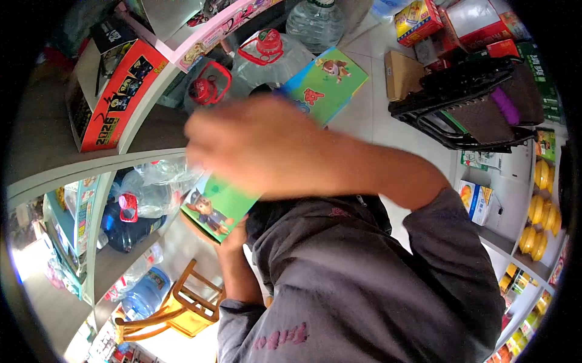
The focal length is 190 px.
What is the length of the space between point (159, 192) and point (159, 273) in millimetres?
804

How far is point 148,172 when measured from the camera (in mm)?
489

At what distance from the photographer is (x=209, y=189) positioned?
0.202 meters

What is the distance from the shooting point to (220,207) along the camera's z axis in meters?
0.208

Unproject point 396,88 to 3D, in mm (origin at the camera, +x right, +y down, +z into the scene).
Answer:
(570, -528, 771)

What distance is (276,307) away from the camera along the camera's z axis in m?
0.269

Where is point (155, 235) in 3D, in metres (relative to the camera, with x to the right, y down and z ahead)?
(-0.791, 0.281, 0.854)

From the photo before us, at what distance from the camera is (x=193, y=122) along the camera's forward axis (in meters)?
0.144

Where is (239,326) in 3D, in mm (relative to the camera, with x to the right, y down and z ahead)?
(-100, 272, 279)

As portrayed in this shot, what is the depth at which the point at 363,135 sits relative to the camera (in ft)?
3.314

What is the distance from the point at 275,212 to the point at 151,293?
1.225 metres

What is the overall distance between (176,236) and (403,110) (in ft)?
5.008

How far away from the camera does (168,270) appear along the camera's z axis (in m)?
1.039

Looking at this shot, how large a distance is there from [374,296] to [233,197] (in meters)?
0.218

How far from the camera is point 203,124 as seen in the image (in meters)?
0.143

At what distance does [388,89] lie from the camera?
2.738 ft

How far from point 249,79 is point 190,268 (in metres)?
1.044
